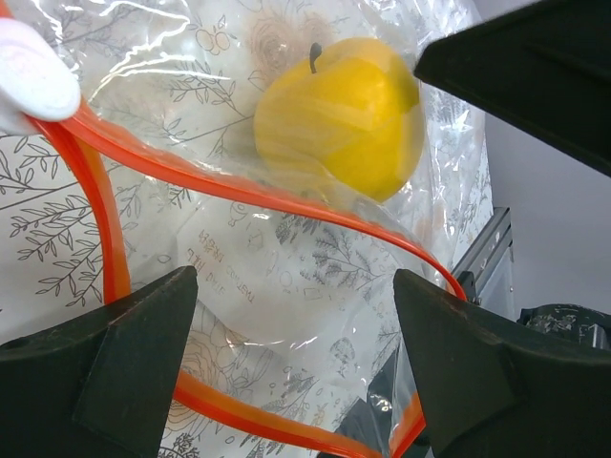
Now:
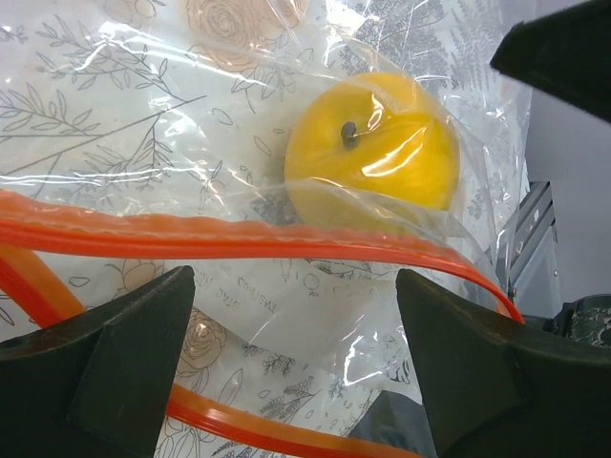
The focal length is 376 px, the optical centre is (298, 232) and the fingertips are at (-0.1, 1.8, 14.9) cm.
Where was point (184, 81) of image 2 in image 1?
[246, 101]
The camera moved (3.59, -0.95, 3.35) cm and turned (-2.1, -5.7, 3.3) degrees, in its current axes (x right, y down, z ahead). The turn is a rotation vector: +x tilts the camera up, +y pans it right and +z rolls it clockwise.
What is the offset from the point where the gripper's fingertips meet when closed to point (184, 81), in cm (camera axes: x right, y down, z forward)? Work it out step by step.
Same point in image 1: (246, 101)
Lens distortion: small
Corrected for the turn = (246, 101) rotated by (2.1, 5.7, -3.3) degrees = (275, 89)
Shift in x = 275 - 184 = 91 px
Pixels from centre = 275 - 298 = -23 px
Depth = (focal length * move right - pixels from centre * move ahead) / shift = (376 * 3.59 - (-23) * 3.35) / 91 = (1349.84 - (-77.05)) / 91 = 1426.89 / 91 = 15.7 cm
Right of the camera = (x - centre x) * depth / focal length = (184 - 298) * 15.7 / 376 = -4.8 cm
Down from the camera = (y - centre y) * depth / focal length = (81 - 232) * 15.7 / 376 = -6.3 cm
Offset = (right, down, depth) - fingertips = (-4.8, -6.3, 15.7) - (-0.1, 1.8, 14.9) = (-4.7, -8.1, 0.8) cm
If I closed now, would that point be between the fingertips? no
